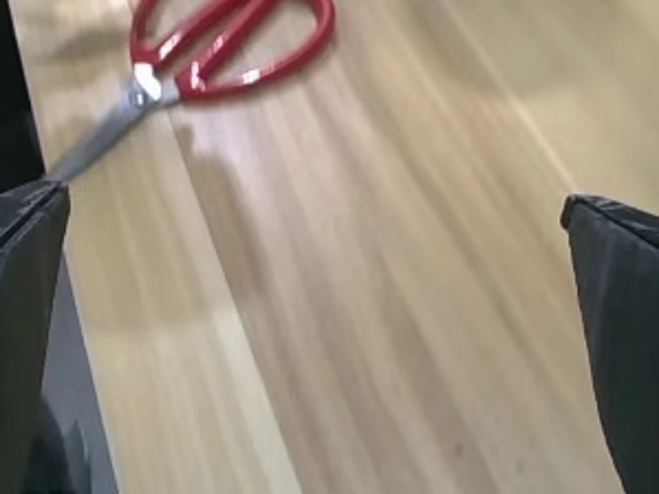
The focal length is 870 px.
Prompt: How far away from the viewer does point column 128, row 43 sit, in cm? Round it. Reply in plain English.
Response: Its depth is about 37 cm.

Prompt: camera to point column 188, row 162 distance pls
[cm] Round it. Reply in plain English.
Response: About 34 cm.

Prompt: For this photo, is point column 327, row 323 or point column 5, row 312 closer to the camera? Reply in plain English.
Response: Point column 5, row 312 sits closer.

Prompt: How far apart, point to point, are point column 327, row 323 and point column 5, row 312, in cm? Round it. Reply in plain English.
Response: Somewhere around 21 cm.

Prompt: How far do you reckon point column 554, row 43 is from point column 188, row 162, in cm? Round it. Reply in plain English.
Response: I'd say 17 cm.

